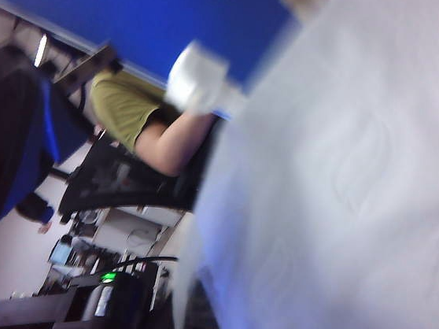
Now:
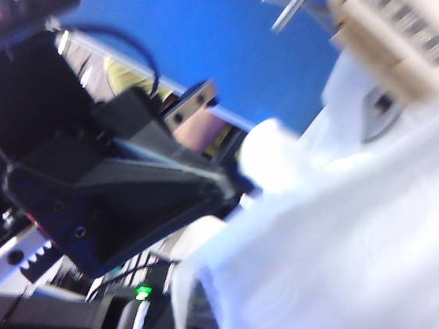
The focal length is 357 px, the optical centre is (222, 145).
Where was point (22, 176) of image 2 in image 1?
out of view
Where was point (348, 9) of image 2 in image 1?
out of view
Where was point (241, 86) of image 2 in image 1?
hidden
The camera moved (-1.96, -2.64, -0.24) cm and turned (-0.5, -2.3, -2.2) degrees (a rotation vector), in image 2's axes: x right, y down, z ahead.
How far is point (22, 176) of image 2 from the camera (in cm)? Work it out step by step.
In image 1: out of view, so can't triangulate
Depth ≈ 14.2 cm
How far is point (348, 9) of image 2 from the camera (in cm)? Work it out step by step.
In image 1: out of view, so can't triangulate
Depth ≈ 21.8 cm
